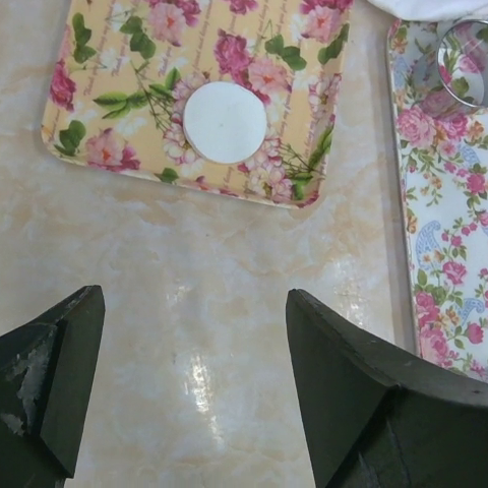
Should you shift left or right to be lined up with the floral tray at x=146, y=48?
left
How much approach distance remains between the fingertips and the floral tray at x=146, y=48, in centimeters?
25.7 cm
